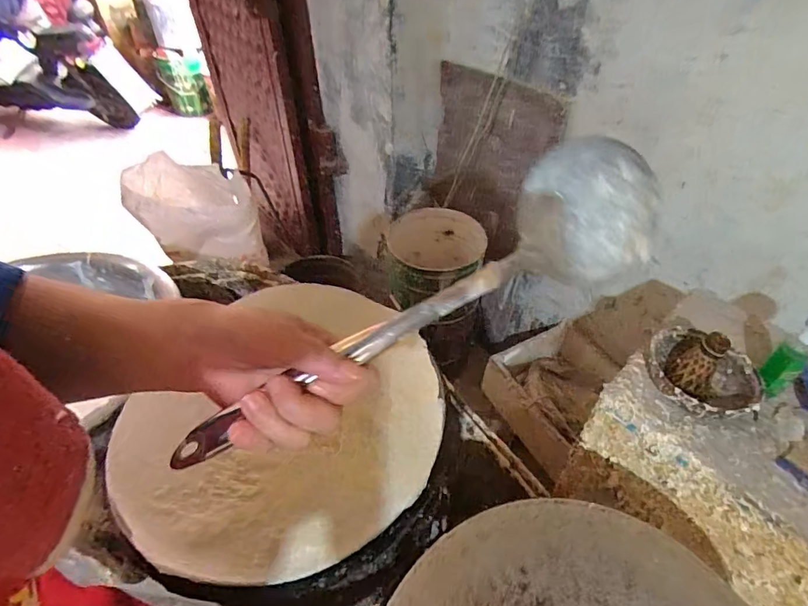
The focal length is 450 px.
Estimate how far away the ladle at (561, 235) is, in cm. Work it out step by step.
Edge pixels: (180, 443), (659, 203)
True span ~ 34.6 cm
Span in the image = sqrt((659 - 180)**2 + (443 - 203)**2) = 536 px
Distance from the camera = focal length * true span / span in the image = 450 * 34.6 / 536 = 29.0 cm
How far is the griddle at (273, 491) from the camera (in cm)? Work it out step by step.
Edge pixels: (109, 438), (442, 438)
True span ~ 39.8 cm
Span in the image = 442 - 109 = 333 px
Distance from the camera = focal length * true span / span in the image = 450 * 39.8 / 333 = 53.8 cm
